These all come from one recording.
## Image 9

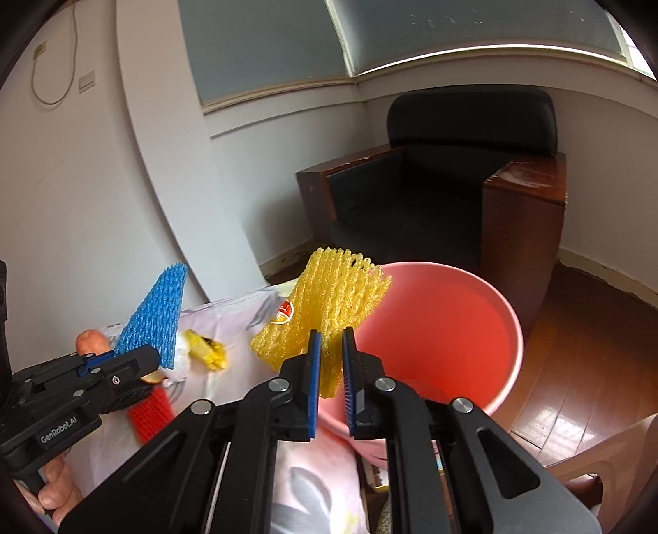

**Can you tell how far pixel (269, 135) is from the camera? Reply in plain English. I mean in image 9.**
Pixel (269, 135) sits about 1144 mm away.

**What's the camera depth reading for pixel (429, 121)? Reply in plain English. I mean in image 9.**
About 904 mm.

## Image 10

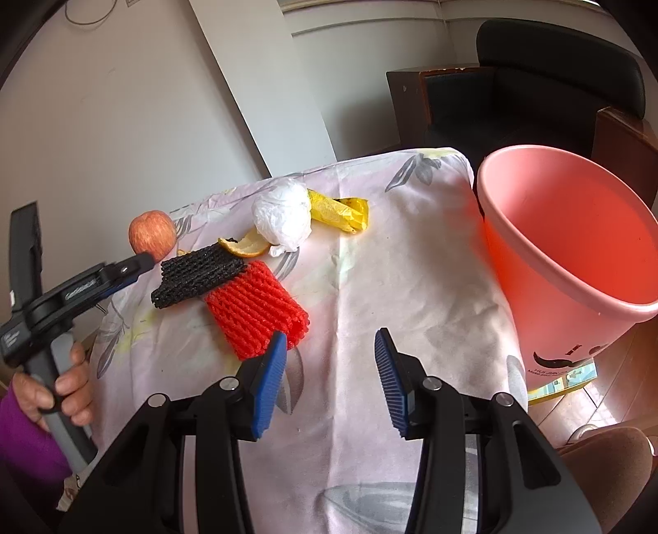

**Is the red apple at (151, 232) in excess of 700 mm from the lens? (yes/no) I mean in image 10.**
no

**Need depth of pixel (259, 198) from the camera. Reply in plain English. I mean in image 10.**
I'd say 228 mm.

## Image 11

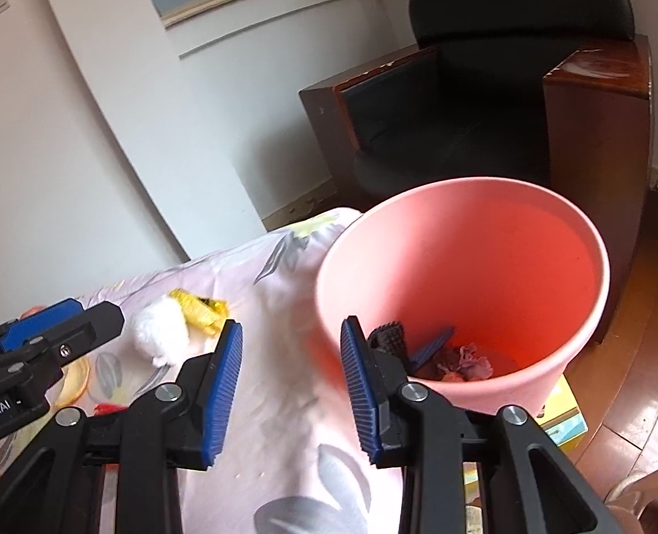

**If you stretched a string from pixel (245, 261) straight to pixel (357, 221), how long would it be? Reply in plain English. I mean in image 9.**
Close to 520 mm.

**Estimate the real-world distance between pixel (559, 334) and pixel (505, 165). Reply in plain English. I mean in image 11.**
About 479 mm.

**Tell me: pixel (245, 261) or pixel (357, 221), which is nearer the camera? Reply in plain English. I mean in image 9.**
Pixel (357, 221) sits closer.

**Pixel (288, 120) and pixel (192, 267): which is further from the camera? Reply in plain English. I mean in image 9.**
The more distant is pixel (288, 120).

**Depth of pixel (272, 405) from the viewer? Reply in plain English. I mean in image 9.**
Maybe 71 mm.

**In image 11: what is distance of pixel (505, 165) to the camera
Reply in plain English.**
Close to 621 mm.

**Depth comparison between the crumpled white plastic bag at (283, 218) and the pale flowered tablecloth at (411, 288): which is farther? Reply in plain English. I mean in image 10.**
The crumpled white plastic bag is farther.

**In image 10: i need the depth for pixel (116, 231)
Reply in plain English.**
Pixel (116, 231) sits about 860 mm away.

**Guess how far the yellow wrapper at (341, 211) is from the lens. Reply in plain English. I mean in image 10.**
That's 221 mm.

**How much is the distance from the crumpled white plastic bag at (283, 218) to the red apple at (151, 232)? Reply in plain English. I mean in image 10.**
~234 mm

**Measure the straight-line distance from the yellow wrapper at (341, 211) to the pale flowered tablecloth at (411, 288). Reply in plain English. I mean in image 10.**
It comes to 92 mm.

